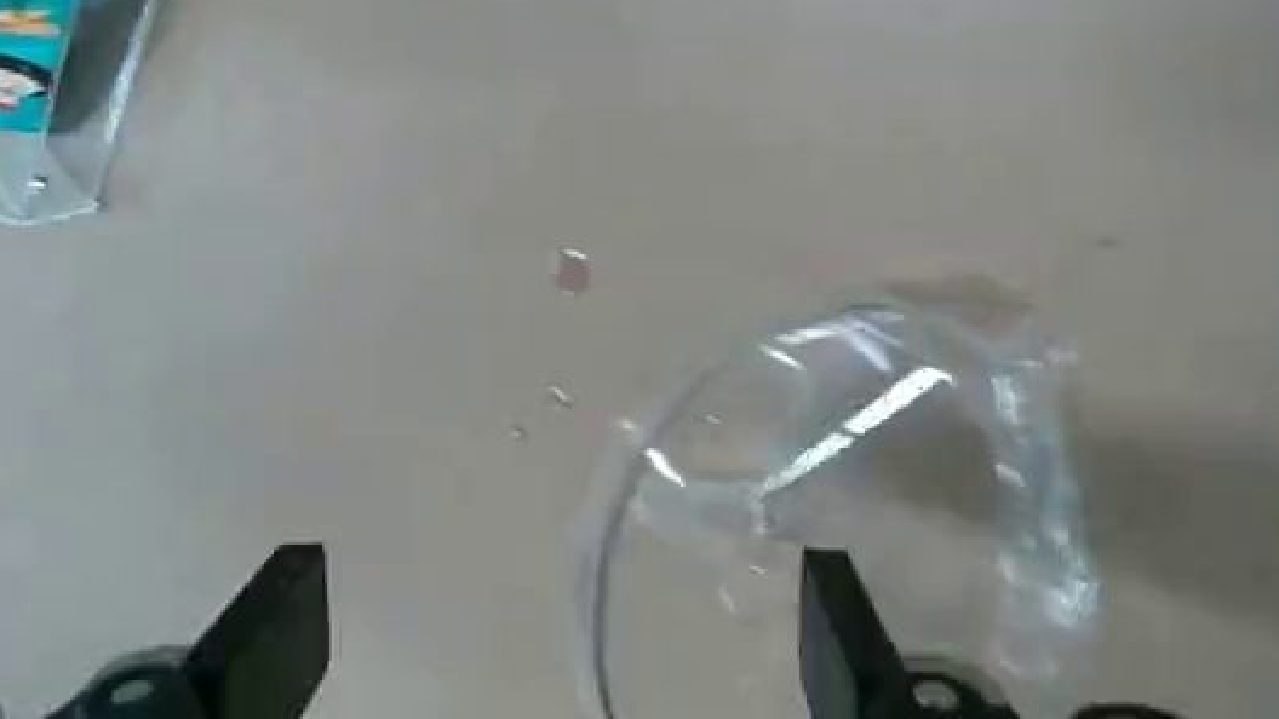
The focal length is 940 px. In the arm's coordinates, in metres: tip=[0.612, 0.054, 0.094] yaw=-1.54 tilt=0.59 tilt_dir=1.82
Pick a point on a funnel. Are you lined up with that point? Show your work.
Funnel: pixel (841, 485)
Spot straight below the gripper: (806, 387)
Error right in the picture ≈ 0.010 m
Error up in the picture ≈ -0.024 m
Picture right, in the arm's axes = (cos(yaw), sin(yaw)) = (cos(-1.54), sin(-1.54)) = (0.031, -1.000)
Picture up, in the arm's axes = (-sin(yaw), cos(yaw)) = (1.000, 0.031)
Move = error right × picture right + error up × picture up = 0.010 × (0.031, -1.000) + (-0.024) × (1.000, 0.031) = (-0.024, -0.011) m
Target = tip + move = (0.612, 0.054) + (-0.024, -0.011) = (0.588, 0.043) m
Length of the move = √((-0.024)² + (-0.011)²) = 0.026 m
Lined up (within 0.02 m)? 0.026 ≥ 0.02, so no
